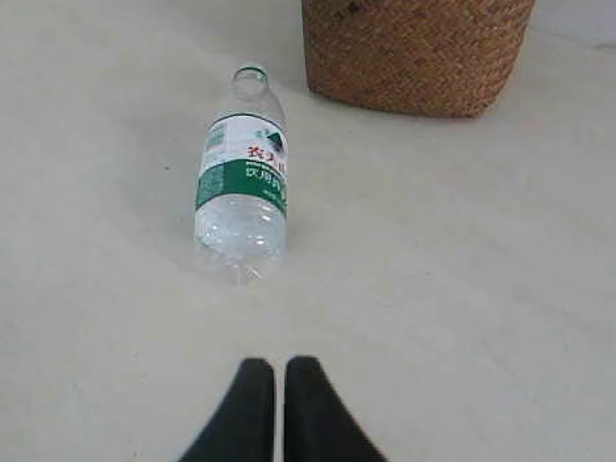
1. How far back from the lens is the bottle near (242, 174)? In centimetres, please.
The bottle near (242, 174) sits 42 centimetres from the camera.
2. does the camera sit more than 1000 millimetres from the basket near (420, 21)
No.
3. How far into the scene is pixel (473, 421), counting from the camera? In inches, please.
The camera is separated from pixel (473, 421) by 15 inches.
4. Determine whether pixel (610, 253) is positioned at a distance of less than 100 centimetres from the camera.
Yes.
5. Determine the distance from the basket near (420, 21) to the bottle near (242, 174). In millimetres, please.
The vector from the basket near (420, 21) to the bottle near (242, 174) has a length of 194 millimetres.
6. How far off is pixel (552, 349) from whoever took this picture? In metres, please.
From where the picture was taken, pixel (552, 349) is about 0.41 metres away.
